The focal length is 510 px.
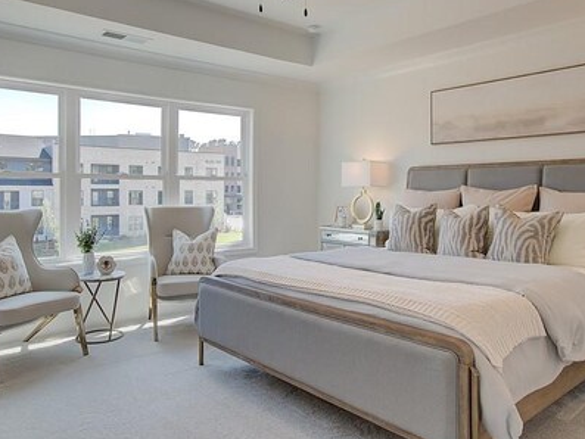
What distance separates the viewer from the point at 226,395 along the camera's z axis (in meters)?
3.11

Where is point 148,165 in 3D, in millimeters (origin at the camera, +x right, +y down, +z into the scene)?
(-1412, -535, 5026)

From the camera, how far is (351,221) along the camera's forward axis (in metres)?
5.57

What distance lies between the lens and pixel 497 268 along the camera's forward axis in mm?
2956

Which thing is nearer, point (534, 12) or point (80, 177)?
point (534, 12)

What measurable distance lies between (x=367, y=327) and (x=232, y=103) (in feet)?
12.0

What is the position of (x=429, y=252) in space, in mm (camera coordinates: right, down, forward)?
(1097, 261, 4015)

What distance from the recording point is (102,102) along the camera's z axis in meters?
4.74

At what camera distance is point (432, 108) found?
4827 mm

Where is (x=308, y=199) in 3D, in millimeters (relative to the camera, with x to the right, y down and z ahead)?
(203, -248, 6145)

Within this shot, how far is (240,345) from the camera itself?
10.5 feet

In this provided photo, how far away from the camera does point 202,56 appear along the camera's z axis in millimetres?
4816

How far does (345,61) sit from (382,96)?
657 millimetres

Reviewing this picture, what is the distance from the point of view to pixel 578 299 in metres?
2.59

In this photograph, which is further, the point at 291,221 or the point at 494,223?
the point at 291,221

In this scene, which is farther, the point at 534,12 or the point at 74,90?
the point at 74,90

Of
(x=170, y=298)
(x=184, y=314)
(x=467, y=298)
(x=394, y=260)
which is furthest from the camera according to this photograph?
(x=184, y=314)

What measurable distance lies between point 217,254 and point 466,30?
3207 mm

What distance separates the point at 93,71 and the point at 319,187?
9.28ft

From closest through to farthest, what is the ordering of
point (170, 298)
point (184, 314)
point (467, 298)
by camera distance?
point (467, 298), point (170, 298), point (184, 314)

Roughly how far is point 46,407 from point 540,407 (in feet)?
8.60

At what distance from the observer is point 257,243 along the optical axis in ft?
18.8

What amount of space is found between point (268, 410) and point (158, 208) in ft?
8.13
